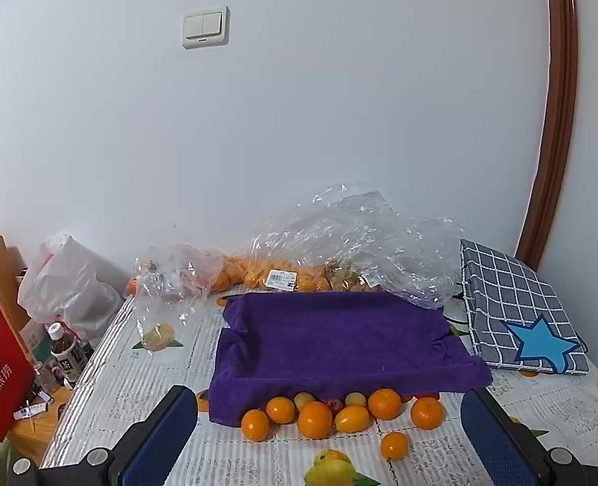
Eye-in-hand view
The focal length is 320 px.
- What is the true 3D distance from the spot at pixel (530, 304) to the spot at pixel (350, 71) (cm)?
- Straight line: 58.9 centimeters.
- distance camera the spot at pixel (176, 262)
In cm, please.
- Around 54.8 centimeters.
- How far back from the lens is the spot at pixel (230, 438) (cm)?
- Approximately 30.3 centimeters.
